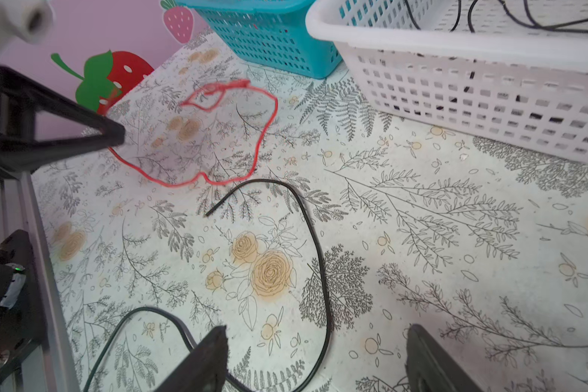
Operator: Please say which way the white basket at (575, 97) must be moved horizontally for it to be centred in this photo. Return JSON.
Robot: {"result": "left"}
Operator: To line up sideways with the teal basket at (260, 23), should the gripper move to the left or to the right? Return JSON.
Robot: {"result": "left"}
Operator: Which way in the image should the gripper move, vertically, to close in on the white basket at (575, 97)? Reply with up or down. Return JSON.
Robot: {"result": "up"}
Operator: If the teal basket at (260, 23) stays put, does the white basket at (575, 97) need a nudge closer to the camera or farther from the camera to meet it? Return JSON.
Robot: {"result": "farther"}
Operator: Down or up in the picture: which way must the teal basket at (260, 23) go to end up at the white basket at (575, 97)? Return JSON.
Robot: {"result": "down"}
